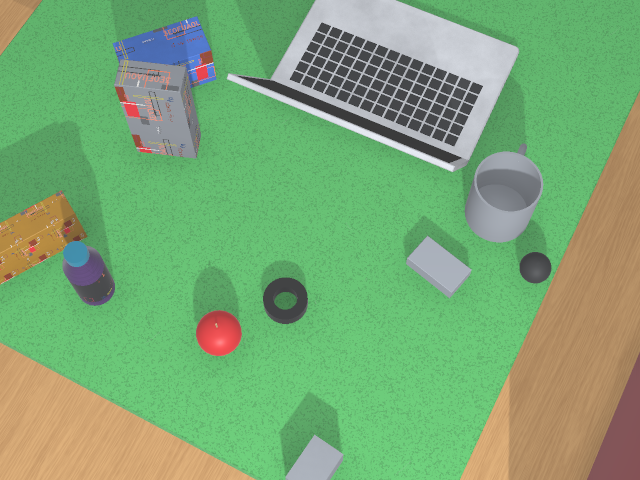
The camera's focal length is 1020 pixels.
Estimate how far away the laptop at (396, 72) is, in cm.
153.5
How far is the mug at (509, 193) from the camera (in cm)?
140.1
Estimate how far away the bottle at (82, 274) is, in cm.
128.8
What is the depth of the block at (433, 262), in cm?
137.8
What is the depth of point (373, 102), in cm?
148.9
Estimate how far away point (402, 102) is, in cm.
148.8
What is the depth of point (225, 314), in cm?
132.4
